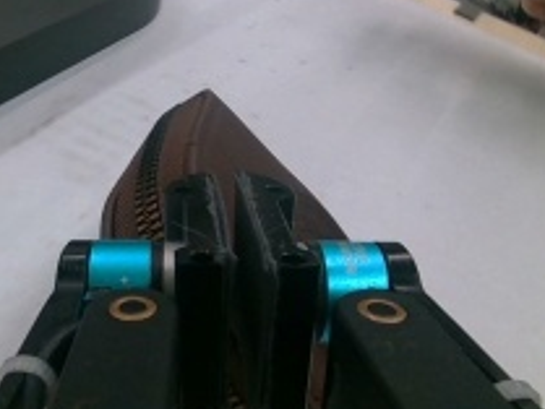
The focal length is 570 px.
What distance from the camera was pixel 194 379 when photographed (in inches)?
3.41

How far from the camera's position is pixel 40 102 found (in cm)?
24.9

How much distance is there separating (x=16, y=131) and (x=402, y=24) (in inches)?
12.84

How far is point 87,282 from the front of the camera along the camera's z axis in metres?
0.084

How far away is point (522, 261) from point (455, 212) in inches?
1.44

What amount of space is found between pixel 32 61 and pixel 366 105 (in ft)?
0.623

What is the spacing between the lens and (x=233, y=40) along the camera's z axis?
35.3 cm

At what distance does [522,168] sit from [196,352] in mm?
307

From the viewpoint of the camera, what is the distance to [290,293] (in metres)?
0.084

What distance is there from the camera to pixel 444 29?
476mm

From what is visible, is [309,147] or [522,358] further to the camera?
[309,147]

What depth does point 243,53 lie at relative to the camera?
345 mm

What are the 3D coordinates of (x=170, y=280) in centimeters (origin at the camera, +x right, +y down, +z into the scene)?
(-1.6, 1.2, 8.6)

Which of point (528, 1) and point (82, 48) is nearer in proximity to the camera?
point (82, 48)

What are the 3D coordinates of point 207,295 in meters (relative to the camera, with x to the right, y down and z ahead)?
(-0.010, 0.014, 0.085)

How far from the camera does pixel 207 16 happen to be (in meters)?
0.366

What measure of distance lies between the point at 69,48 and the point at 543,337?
24.6 cm

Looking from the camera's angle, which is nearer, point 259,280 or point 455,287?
point 259,280

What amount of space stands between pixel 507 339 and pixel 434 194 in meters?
0.084

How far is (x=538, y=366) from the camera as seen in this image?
236 mm

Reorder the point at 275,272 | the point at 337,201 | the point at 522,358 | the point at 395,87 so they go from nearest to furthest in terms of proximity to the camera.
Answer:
the point at 275,272 → the point at 522,358 → the point at 337,201 → the point at 395,87

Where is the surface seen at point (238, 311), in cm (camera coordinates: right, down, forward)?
(-0.6, 1.9, 9.9)

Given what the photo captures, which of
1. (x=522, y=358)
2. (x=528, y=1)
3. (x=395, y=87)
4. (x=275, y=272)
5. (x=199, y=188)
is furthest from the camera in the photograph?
(x=528, y=1)
